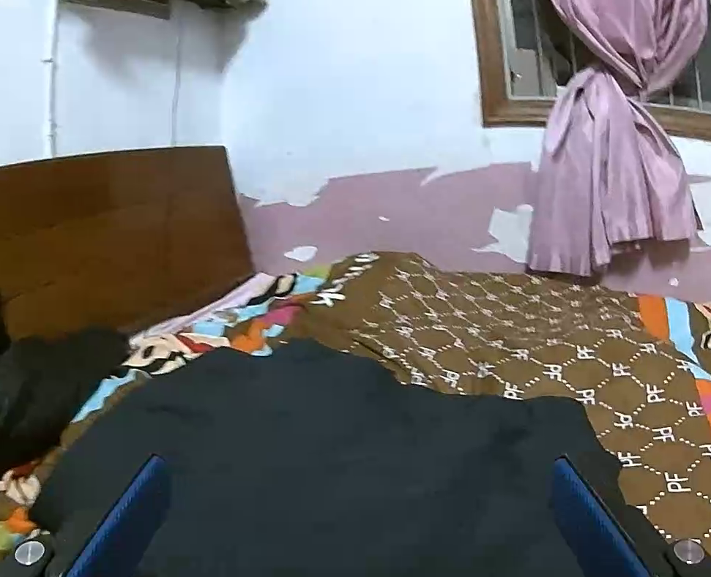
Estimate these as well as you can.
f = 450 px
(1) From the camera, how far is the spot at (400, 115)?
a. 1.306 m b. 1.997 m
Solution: a
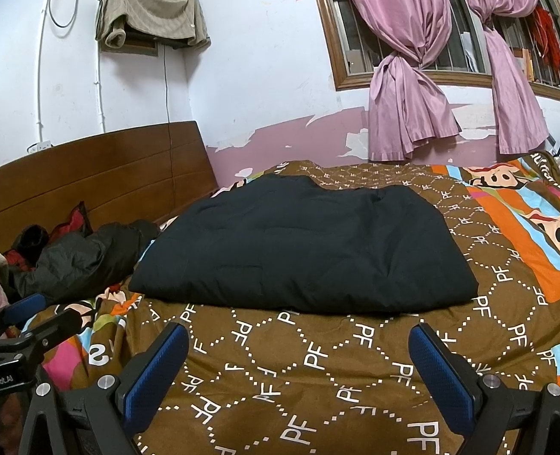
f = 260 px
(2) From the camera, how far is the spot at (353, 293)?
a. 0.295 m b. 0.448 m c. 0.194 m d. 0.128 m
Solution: a
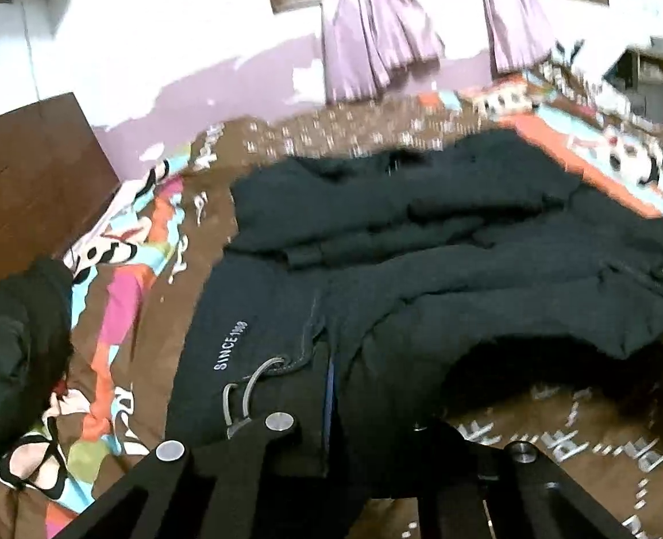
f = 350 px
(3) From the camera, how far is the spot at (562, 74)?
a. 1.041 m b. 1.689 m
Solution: a
